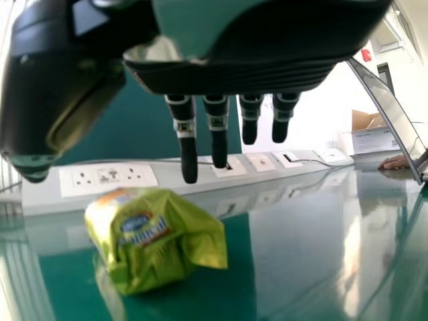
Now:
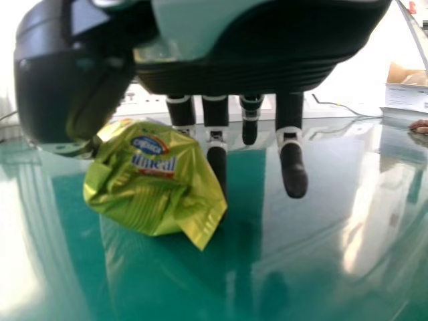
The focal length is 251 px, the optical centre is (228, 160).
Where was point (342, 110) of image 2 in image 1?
[315, 164]
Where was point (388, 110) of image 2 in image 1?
[359, 156]
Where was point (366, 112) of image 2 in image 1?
[338, 162]
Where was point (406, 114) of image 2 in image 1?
[377, 155]
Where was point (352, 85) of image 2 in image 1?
[320, 141]
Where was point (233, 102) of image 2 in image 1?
[211, 172]
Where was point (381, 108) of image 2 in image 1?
[352, 156]
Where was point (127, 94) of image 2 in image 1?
[109, 172]
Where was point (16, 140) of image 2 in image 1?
[4, 217]
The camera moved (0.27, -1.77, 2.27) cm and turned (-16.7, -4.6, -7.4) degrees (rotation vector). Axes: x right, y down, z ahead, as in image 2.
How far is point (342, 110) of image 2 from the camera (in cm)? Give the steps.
Same point in image 1: (315, 164)
Lens distortion: too large to triangulate
Estimated depth: about 83.9 cm
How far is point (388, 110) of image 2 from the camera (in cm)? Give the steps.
Same point in image 1: (359, 156)
Lens distortion: too large to triangulate
Estimated depth: about 100.5 cm
